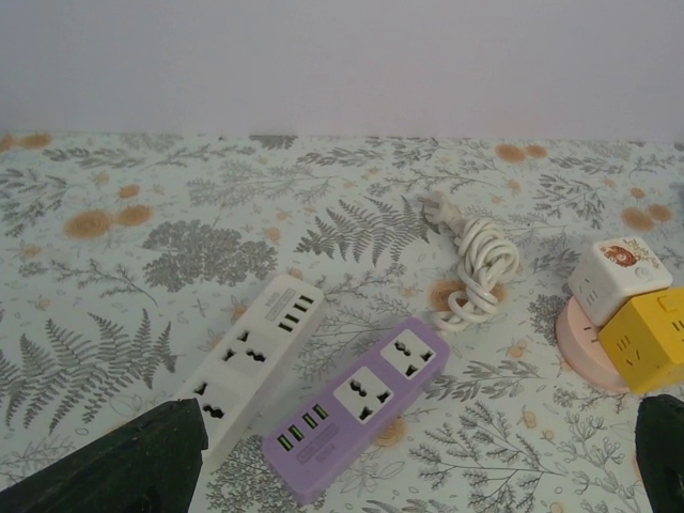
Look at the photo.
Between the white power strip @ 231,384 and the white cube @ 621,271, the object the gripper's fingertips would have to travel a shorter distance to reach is the white power strip.
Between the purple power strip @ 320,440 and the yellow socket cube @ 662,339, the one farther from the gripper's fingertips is the yellow socket cube.
